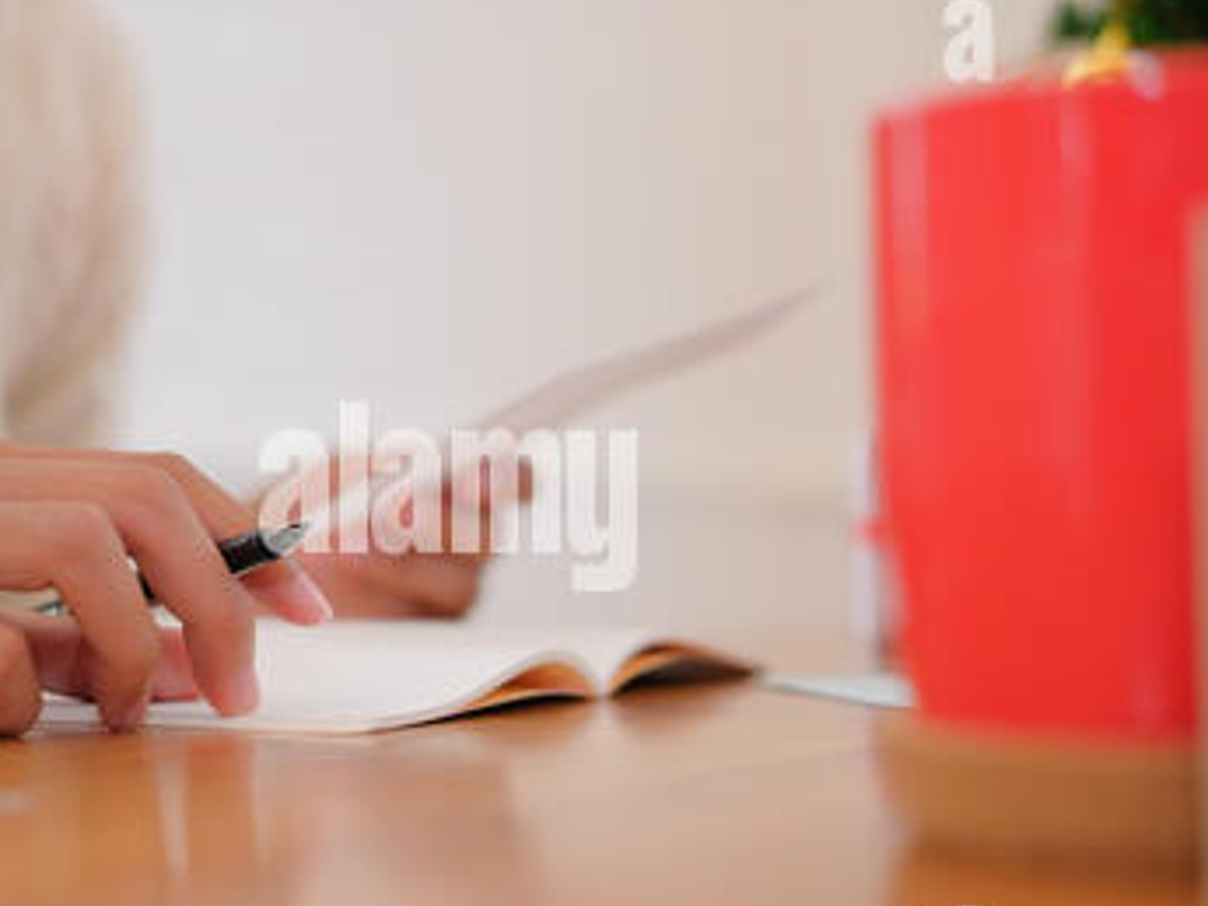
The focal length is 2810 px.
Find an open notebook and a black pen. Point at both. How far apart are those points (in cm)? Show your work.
Open notebook: at (428, 676), depth ≈ 88.6 cm
Black pen: at (236, 554), depth ≈ 84.7 cm
Difference across the image ≈ 7.0 cm
Depth difference = 88.6 − 84.7 = 3.9 cm
Straight-line distance = √(difference across the image² + depth difference²) = √(7.0² + 3.9²) = 8.0 cm
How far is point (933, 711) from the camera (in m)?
0.59
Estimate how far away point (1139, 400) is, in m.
0.56
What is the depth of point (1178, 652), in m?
0.56
